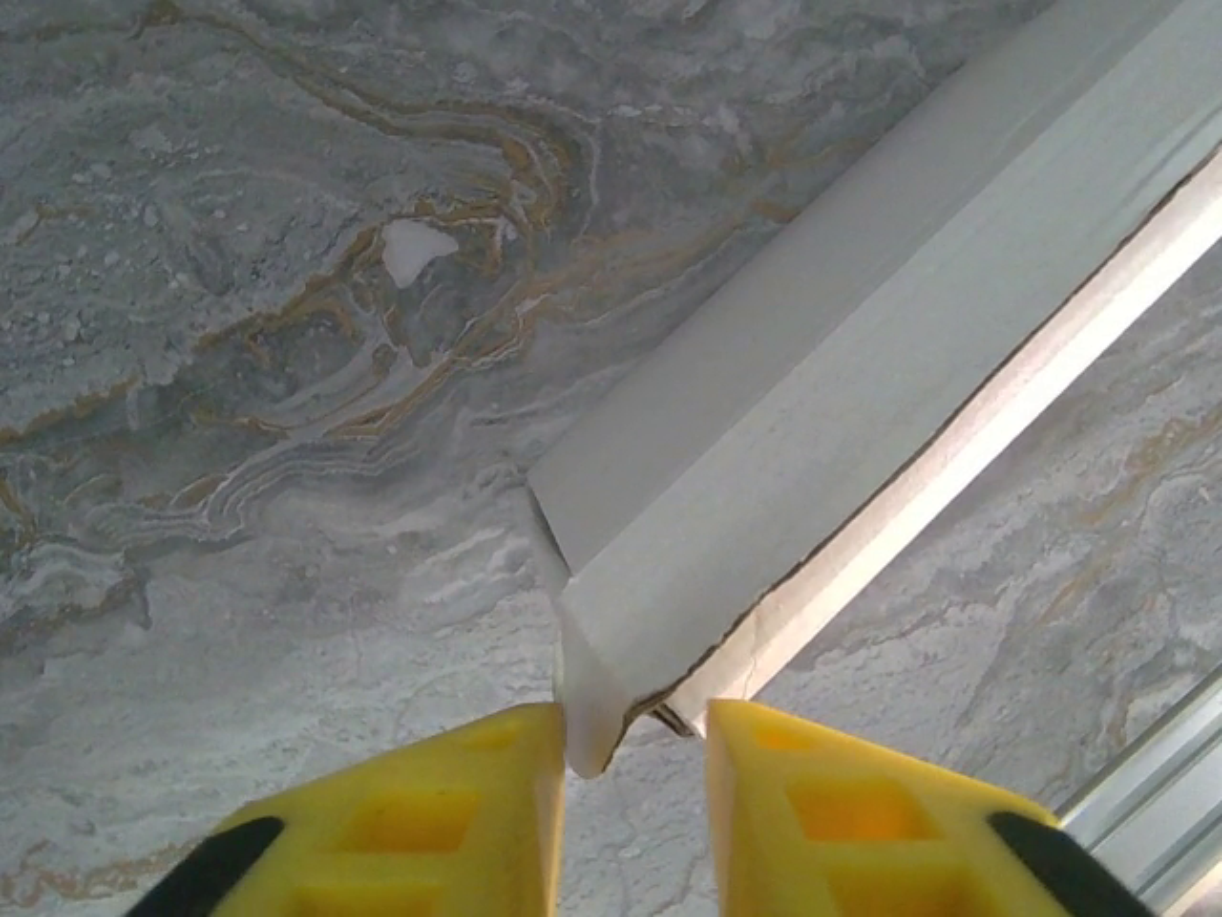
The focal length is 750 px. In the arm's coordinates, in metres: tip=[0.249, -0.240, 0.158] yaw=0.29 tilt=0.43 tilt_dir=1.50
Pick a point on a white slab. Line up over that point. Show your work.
White slab: pixel (1110, 113)
Spot straight below the gripper: (627, 733)
Error right in the image ≈ 0.078 m
Error up in the image ≈ 0.087 m
Image right, in the arm's axes = (cos(yaw), sin(yaw)) = (cos(0.29), sin(0.29)) = (0.958, 0.286)
Image up, in the arm's axes = (-sin(yaw), cos(yaw)) = (-0.286, 0.958)
Move = error right × image right + error up × image up = 0.078 × (0.958, 0.286) + 0.087 × (-0.286, 0.958) = (0.050, 0.106) m
Target = tip + move = (0.249, -0.240) + (0.050, 0.106) = (0.299, -0.134) m
Distance to move = √(0.050² + 0.106²) = 0.117 m
Lined up before the move (within 0.02 m)? 0.117 ≥ 0.02, so no
